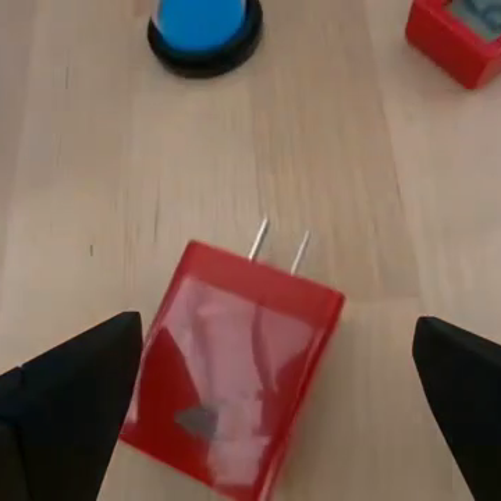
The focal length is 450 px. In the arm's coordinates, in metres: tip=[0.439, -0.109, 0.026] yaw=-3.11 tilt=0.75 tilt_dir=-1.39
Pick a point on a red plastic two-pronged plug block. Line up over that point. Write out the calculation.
Red plastic two-pronged plug block: pixel (237, 365)
Going straight down, the gripper lands at: (275, 334)
Gap right in the image ≈ -0.009 m
Gap up in the image ≈ -0.007 m
Image right, in the arm's axes = (cos(yaw), sin(yaw)) = (cos(-3.11), sin(-3.11)) = (-1.000, -0.032)
Image up, in the arm's axes = (-sin(yaw), cos(yaw)) = (0.032, -1.000)
Move = gap right × image right + gap up × image up = -0.009 × (-1.000, -0.032) + (-0.007) × (0.032, -1.000) = (0.009, 0.007) m
New position = tip + move = (0.439, -0.109) + (0.009, 0.007) = (0.448, -0.102) m
Length of the move = √(0.009² + 0.007²) = 0.011 m
Lined up before moving (within 0.02 m)? 0.011 < 0.02, so yes
